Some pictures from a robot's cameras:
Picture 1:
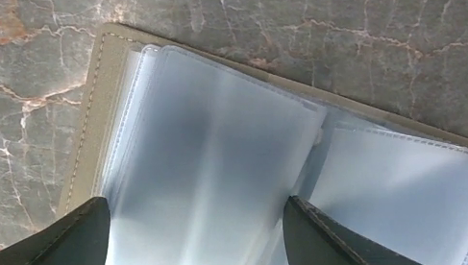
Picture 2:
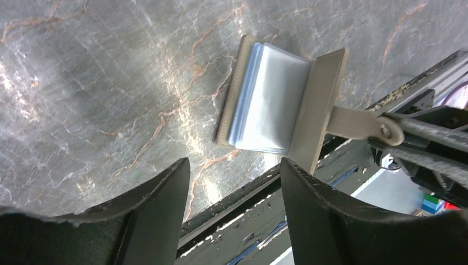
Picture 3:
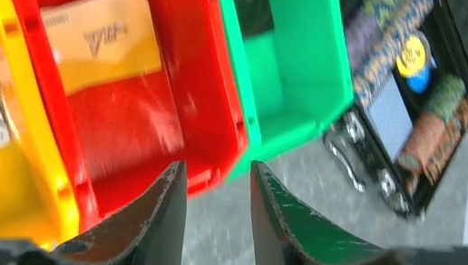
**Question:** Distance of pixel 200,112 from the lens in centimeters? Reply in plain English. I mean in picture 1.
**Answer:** 14 centimeters or so.

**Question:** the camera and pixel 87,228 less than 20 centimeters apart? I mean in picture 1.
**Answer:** Yes.

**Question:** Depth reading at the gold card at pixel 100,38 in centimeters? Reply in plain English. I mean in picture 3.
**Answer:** 28 centimeters, roughly.

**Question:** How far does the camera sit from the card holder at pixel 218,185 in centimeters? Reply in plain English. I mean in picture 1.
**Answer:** Roughly 15 centimeters.

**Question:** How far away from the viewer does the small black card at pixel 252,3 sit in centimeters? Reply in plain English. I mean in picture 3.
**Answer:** Roughly 35 centimeters from the viewpoint.

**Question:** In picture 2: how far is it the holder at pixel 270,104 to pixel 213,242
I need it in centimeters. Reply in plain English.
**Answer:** Somewhere around 16 centimeters.

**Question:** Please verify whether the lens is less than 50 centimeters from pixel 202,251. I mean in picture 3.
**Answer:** Yes.

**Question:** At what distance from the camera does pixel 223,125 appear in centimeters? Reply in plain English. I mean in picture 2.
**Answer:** Roughly 23 centimeters.

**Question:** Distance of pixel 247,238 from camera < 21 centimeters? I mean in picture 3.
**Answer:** No.

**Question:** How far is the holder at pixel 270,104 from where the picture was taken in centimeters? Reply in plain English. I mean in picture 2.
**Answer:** Estimated at 23 centimeters.

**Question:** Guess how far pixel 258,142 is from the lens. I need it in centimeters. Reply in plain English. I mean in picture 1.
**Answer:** Close to 14 centimeters.

